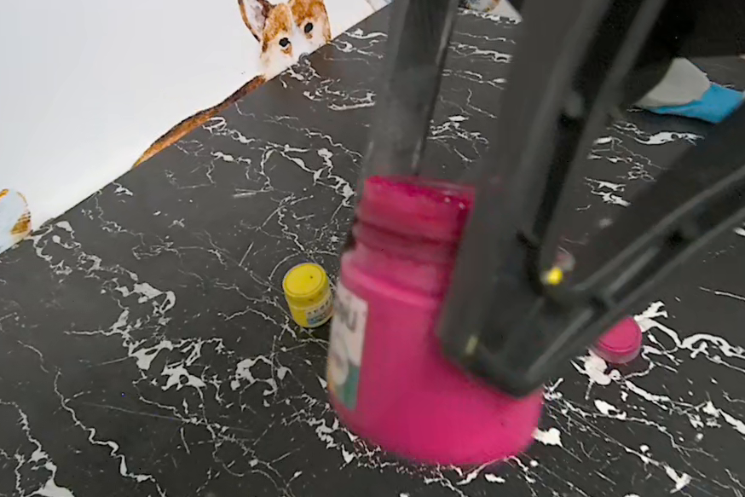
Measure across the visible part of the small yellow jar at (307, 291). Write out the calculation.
Real span ≈ 4.5 cm
Edge pixels: (301, 264), (317, 327)
Span in pixels = √((317 − 301)² + (327 − 264)²) = 65 px
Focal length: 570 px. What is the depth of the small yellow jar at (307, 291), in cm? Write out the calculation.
Depth = focal length × real span ÷ span in pixels = 570 × 4.5 ÷ 65 = 39.5 cm
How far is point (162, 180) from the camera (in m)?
0.605
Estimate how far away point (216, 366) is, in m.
0.418
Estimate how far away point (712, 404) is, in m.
0.349
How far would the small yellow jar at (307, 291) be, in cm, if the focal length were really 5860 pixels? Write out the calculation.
Depth = focal length × real span ÷ span in pixels = 5860 × 4.5 ÷ 65 = 405.7 cm
